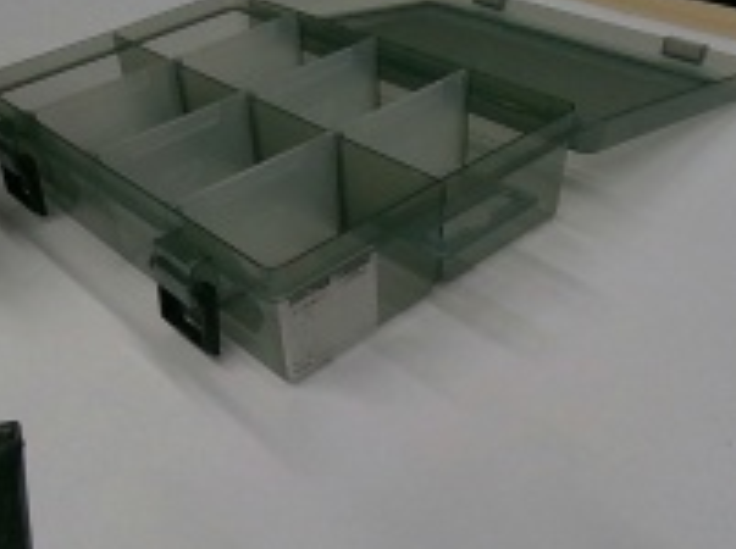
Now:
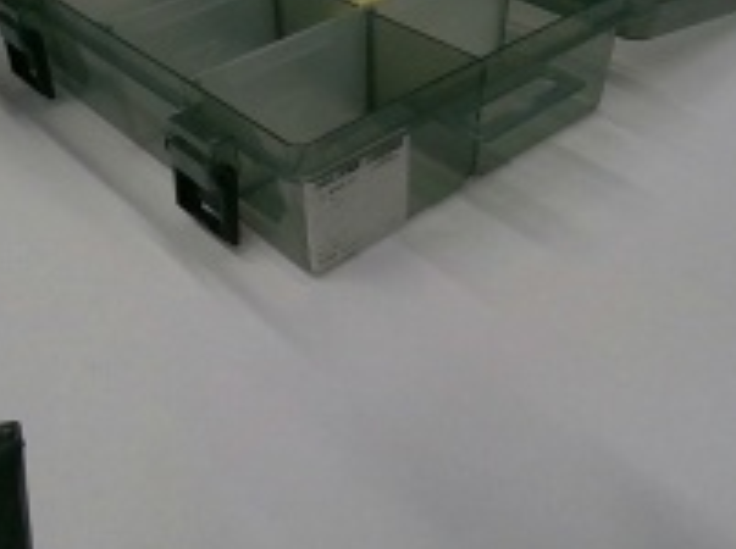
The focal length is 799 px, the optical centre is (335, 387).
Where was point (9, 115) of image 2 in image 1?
[3, 232]
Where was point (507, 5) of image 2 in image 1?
[468, 123]
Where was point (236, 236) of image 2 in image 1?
[217, 346]
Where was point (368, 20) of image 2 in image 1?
[337, 144]
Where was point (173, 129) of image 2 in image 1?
[157, 251]
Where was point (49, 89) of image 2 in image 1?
[41, 206]
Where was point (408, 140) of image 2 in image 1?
[376, 256]
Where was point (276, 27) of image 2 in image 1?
[254, 150]
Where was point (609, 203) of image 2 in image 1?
[568, 304]
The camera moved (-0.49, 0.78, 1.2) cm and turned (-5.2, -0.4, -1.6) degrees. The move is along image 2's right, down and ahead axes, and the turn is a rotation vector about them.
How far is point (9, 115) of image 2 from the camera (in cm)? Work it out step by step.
Same point in image 1: (3, 232)
Lens distortion: small
Without the rotation = (3, 232) rotated by (5.2, 0.4, 1.6) degrees = (8, 146)
Parallax in y = 146 − 115 = 31 px
Pixels from centre = 146 − 387 = -241 px
Depth = (focal length × move down − pixels from centre × move ahead) ÷ parallax = (799 × 0.78 − (-241) × 1.2) ÷ 31 = (623.22 − (-289.2)) ÷ 31 = 912.42 ÷ 31 = 29.4 cm
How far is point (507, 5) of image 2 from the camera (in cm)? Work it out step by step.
Same point in image 1: (468, 123)
Lens distortion: small
Without the rotation = (468, 123) rotated by (5.2, 0.4, 1.6) degrees = (487, 44)
Parallax in y = 44 − 5 = 39 px
Pixels from centre = 44 − 387 = -343 px
Depth = (focal length × move down − pixels from centre × move ahead) ÷ parallax = (799 × 0.78 − (-343) × 1.2) ÷ 39 = (623.22 − (-411.6)) ÷ 39 = 1034.82 ÷ 39 = 26.5 cm
